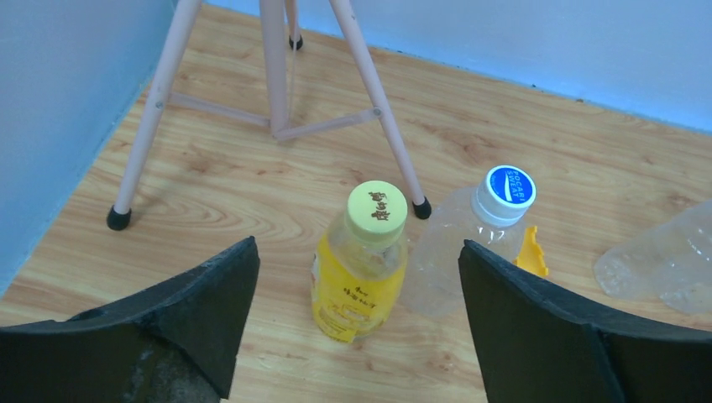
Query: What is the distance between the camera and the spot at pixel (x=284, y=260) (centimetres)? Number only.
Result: 37.8
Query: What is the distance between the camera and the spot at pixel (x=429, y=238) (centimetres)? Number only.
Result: 26.3
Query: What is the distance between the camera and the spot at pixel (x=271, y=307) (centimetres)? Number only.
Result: 35.3
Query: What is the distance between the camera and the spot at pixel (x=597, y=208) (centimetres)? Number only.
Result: 47.5
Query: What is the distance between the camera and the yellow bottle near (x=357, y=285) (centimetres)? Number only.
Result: 21.1
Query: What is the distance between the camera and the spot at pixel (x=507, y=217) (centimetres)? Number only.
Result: 20.5
